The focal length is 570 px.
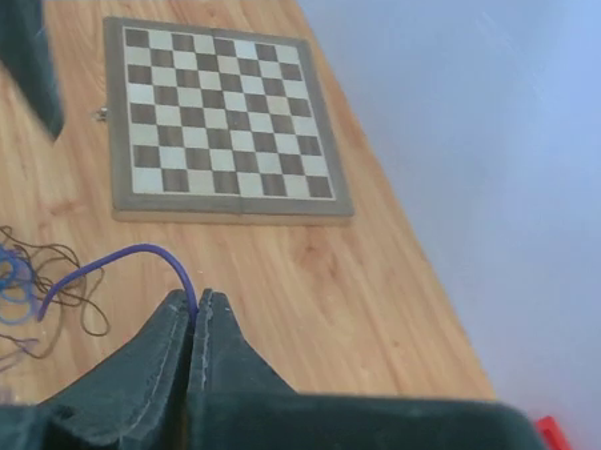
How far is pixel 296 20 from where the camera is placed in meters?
0.88

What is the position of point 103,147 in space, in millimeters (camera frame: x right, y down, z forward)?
(-230, -91, 642)

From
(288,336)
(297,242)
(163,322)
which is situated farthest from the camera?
(297,242)

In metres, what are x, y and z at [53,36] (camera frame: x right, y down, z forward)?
(-0.313, -0.241, 0.693)

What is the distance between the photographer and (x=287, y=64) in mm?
793

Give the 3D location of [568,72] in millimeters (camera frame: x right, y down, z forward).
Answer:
(239, -138, 563)

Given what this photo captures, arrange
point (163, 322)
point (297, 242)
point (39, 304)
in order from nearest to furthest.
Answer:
point (163, 322) → point (39, 304) → point (297, 242)

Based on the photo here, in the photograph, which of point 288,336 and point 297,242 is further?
point 297,242

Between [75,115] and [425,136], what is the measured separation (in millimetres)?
421

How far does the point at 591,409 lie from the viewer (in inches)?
23.21

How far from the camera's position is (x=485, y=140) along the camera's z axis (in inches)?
25.56

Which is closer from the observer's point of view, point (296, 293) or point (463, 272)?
point (296, 293)

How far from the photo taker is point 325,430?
3.3 centimetres

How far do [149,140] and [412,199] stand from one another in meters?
0.34

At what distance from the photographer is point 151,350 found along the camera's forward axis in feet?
0.32

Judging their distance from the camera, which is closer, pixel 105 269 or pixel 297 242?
pixel 105 269

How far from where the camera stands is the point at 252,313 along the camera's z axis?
2.014 feet

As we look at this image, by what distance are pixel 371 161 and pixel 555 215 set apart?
264 mm

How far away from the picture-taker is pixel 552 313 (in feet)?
2.00

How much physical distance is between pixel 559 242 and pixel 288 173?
29.3cm

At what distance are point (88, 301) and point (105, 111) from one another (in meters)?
0.23

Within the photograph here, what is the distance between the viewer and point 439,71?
27.17 inches

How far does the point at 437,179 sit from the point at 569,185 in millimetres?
166
